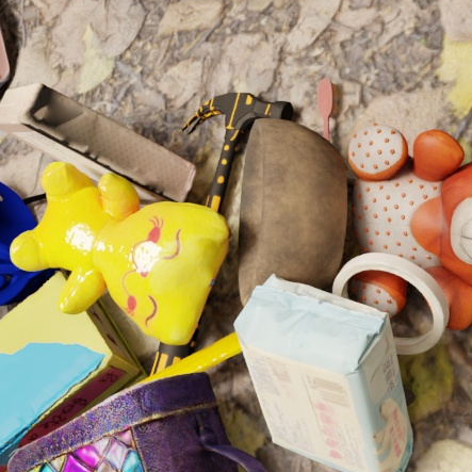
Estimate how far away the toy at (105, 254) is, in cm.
89.9
